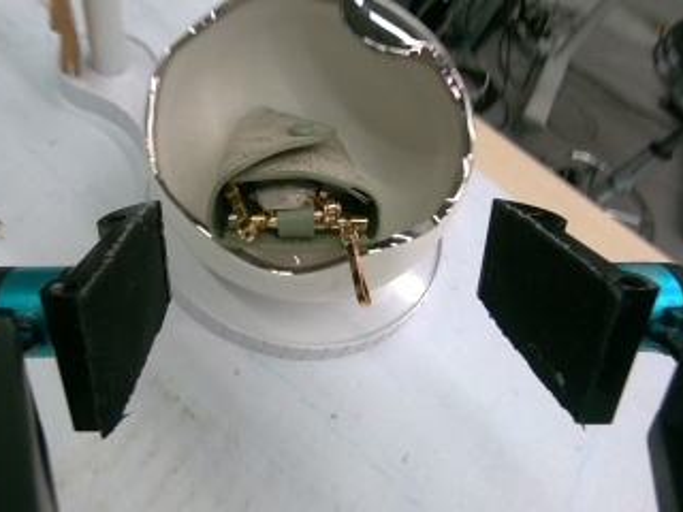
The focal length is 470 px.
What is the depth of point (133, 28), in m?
0.315
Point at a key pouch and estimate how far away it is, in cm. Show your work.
Location: (287, 163)
Opposite edges: (218, 180), (366, 180)
Span in pixels = 366 - 218 = 148 px
Physical span: about 5.4 cm
Depth = focal length * physical span / span in pixels = 470 * 5.4 / 148 = 17.1 cm
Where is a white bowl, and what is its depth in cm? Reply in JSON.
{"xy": [274, 54], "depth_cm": 21.3}
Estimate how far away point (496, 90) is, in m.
1.486
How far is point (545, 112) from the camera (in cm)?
137.4
